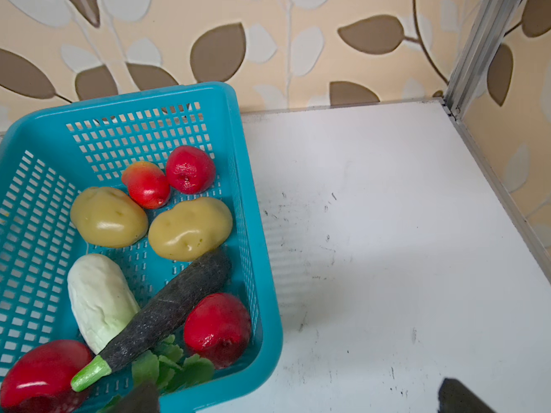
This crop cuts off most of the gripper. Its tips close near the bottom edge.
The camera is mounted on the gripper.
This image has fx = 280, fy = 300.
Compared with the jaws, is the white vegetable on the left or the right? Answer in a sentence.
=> Pretty sure it's left.
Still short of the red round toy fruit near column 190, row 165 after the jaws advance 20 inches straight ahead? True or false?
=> false
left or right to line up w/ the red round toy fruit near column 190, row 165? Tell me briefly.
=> Going by the photo, left.
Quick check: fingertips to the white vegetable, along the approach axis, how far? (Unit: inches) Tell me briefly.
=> About 6.2 inches, forward only.
